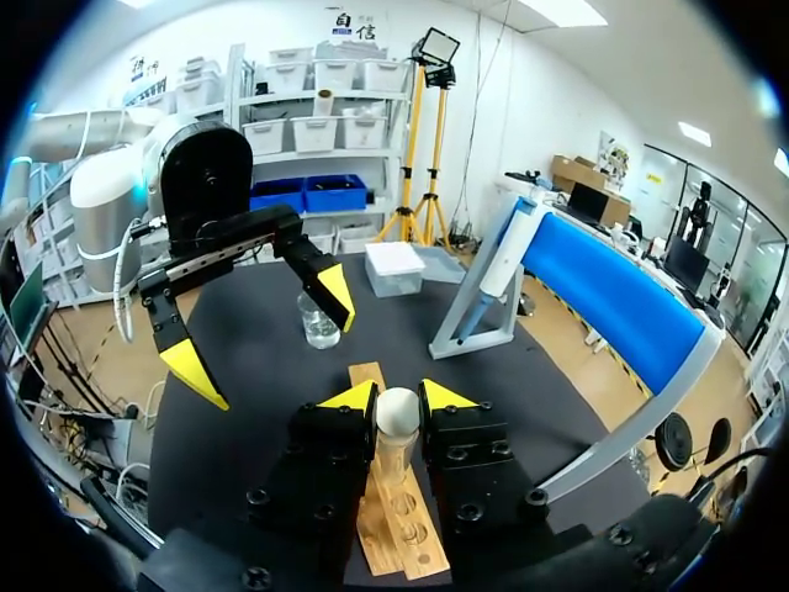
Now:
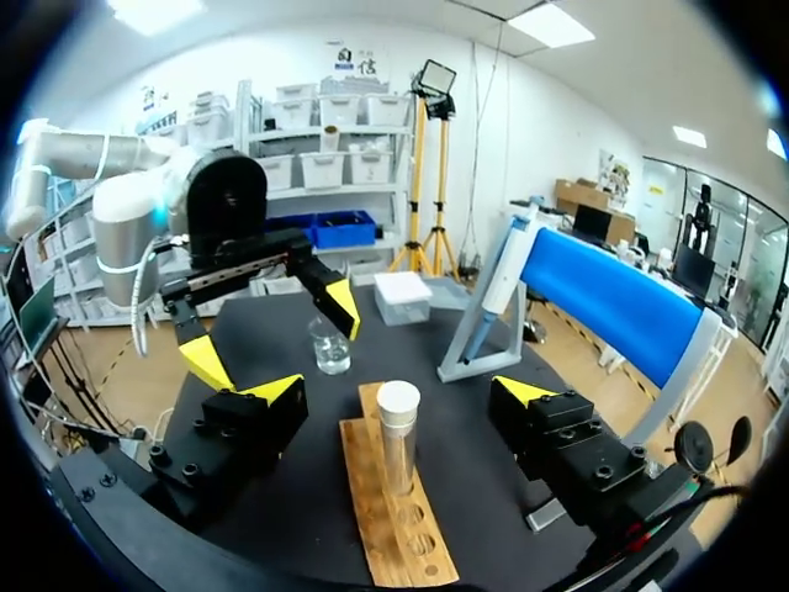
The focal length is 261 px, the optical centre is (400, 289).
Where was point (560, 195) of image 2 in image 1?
[556, 171]
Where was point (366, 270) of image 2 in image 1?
[356, 235]
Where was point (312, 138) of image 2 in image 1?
[305, 102]
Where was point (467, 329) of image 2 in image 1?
[462, 307]
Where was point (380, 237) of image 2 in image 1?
[371, 202]
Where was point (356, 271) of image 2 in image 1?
[346, 236]
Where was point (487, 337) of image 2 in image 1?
[483, 317]
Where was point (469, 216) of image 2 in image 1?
[462, 184]
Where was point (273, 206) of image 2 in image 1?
[262, 171]
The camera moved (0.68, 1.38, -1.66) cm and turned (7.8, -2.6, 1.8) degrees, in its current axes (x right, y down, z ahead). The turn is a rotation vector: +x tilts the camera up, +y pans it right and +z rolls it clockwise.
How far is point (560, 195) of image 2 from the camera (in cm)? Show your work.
Same point in image 1: (556, 171)
Lens distortion: too large to triangulate
Depth ≈ 258.3 cm
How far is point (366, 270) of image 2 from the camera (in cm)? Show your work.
Same point in image 1: (356, 235)
Lens distortion: small
With the camera's turn undone = (356, 235) rotated by (-7.8, 2.6, -1.8) degrees = (368, 273)
Shift in y = 273 - 270 = 3 px, too small to triangulate
Depth ≈ 214.9 cm
